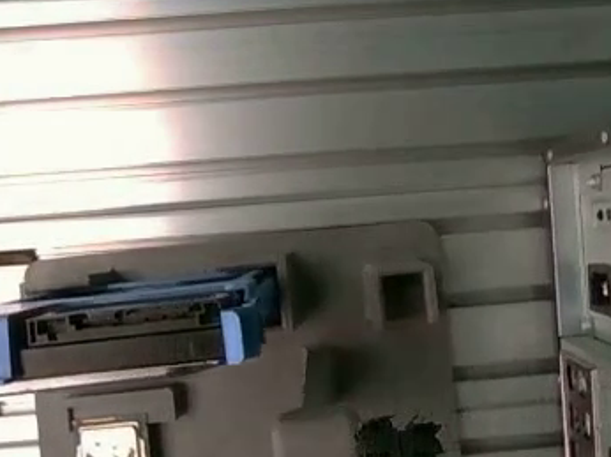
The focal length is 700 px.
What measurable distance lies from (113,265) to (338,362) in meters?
0.128

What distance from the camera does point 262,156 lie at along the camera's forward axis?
37.7 cm

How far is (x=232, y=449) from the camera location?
1.211 ft

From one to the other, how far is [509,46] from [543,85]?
0.092 ft

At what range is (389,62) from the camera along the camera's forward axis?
37.4 centimetres

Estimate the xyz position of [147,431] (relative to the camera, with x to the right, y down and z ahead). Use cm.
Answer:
(-8.0, 10.3, 36.3)

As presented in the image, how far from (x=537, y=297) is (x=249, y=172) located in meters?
0.169

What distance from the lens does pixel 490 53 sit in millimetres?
372

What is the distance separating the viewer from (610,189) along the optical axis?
0.319 meters

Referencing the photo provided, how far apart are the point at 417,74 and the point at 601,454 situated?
0.688 ft

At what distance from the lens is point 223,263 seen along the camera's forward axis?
369 millimetres

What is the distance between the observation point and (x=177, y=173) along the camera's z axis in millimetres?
380

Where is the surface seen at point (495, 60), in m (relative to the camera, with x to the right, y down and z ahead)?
(0.103, -0.091, 0.372)

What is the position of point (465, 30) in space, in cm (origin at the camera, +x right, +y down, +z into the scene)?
(8.7, -10.8, 37.2)

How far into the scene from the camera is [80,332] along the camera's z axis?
223 millimetres

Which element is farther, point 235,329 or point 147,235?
point 147,235

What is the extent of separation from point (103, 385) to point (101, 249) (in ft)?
0.232

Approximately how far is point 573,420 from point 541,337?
0.045 m

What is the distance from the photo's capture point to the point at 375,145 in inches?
14.75

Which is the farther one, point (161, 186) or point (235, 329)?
point (161, 186)
